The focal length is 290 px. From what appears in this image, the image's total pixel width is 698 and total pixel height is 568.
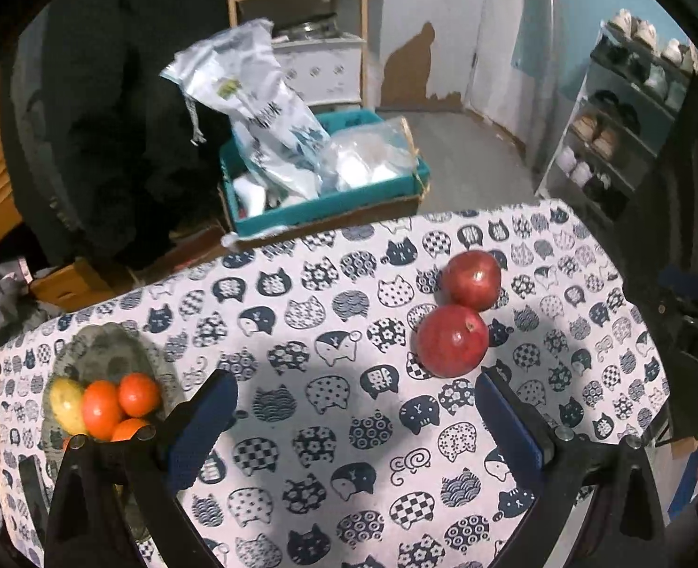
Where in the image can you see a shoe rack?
[628, 126]

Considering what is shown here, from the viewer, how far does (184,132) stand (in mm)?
391

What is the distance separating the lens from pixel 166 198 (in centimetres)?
49.3

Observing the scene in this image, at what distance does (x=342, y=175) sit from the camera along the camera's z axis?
46.3 centimetres

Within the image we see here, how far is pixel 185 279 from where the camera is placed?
0.305 meters

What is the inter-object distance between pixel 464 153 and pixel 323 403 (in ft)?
4.412

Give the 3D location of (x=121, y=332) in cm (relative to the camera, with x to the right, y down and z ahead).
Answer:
(-28.1, 5.8, 27.2)

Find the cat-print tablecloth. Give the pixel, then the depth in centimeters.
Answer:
(309,441), 22.5 centimeters

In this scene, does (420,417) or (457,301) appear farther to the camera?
(457,301)

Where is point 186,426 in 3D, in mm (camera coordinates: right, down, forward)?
(-49, 42, 69)

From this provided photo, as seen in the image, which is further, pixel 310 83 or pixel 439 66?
pixel 439 66

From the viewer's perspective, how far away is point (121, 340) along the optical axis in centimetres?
26.9

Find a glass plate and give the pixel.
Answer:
[106,352]

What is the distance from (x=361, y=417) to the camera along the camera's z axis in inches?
9.70

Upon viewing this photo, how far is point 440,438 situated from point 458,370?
0.069 meters

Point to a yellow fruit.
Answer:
(67, 404)

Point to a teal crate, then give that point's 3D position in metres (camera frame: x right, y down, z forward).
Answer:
(328,201), at (-0.032, -0.127, 0.434)

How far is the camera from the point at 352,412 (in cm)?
24.8

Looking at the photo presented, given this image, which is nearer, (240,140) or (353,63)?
(240,140)

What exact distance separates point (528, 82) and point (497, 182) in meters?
0.712

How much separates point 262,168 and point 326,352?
332mm

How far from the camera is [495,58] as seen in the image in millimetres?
1103
